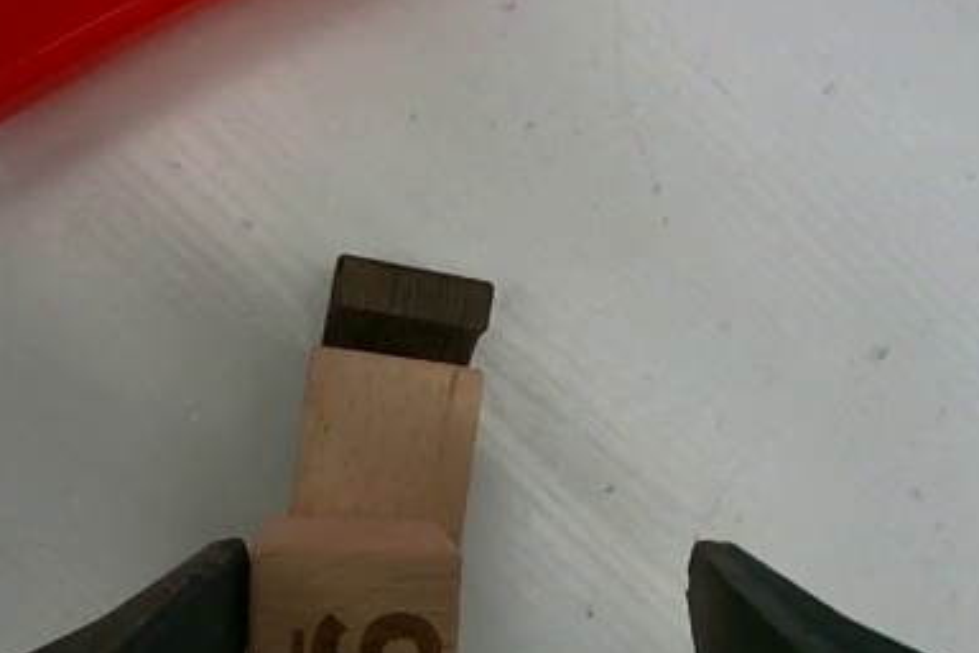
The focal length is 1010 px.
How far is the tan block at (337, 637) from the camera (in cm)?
13.9
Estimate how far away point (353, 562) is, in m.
0.135
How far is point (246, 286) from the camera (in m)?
0.209
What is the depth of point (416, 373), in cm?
17.5
